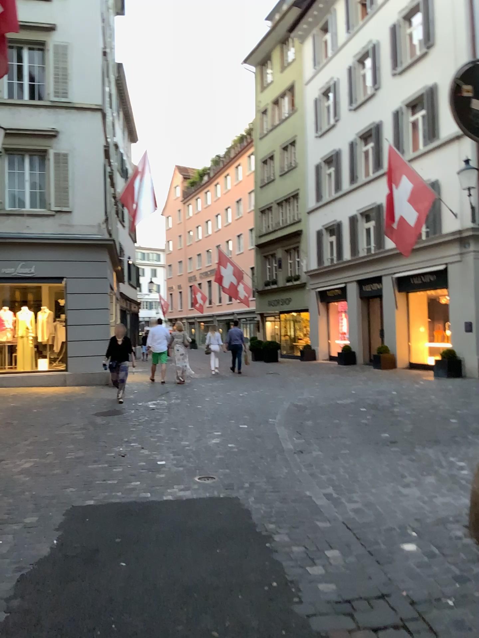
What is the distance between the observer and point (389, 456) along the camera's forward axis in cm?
496

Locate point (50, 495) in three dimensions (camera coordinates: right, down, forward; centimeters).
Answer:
(-151, 148, 425)

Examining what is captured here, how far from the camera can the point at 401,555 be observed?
3.08 m

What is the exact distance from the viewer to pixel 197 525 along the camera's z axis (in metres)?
3.59

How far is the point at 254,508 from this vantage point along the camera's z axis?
3.96 m

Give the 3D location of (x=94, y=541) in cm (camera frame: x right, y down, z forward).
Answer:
(-91, 145, 335)

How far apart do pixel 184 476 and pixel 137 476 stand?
0.43 metres

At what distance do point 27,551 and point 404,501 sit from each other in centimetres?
261

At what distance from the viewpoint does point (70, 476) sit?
4773 millimetres

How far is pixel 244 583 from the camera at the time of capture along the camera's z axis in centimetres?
279

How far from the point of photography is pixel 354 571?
9.55ft

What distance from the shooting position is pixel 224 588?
2736mm

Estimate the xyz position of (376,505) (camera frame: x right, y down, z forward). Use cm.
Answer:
(101, 142, 389)

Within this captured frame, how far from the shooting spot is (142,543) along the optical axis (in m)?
3.31
